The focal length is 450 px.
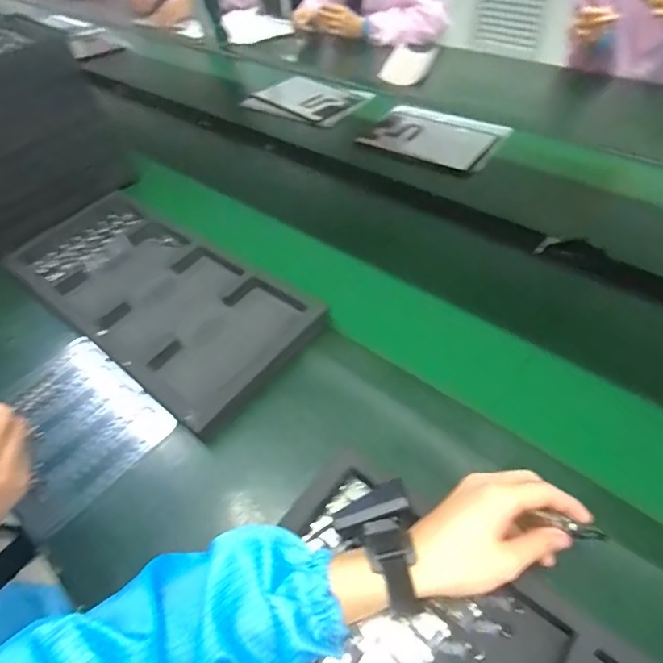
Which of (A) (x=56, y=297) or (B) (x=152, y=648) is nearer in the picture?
(B) (x=152, y=648)

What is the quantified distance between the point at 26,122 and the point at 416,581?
0.84 m

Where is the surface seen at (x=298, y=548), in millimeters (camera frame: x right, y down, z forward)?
(-26, 167, 347)

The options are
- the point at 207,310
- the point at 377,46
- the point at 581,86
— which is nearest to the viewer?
the point at 207,310

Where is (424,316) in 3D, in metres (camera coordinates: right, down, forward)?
(0.130, -0.021, 0.626)

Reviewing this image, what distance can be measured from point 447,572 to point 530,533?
77 mm

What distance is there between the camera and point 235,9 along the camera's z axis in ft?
5.46

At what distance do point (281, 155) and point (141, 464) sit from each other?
0.73 m

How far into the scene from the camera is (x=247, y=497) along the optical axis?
472 mm

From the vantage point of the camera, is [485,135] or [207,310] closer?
[207,310]

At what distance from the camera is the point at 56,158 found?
0.76 metres

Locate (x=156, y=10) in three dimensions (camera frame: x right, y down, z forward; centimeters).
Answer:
(-65.7, -120.9, 169.0)

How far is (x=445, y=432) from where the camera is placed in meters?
0.48

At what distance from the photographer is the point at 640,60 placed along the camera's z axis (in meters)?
1.05

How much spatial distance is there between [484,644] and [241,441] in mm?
291

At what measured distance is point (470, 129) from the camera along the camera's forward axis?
0.94 m

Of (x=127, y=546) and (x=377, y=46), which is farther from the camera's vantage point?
(x=377, y=46)

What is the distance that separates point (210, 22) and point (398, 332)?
121.9 cm

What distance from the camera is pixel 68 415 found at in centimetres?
54.7

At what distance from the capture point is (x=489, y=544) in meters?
0.33

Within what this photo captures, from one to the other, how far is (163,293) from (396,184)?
47.0cm

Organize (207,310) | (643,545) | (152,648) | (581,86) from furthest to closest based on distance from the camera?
(581,86), (207,310), (643,545), (152,648)

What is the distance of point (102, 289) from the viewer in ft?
2.20
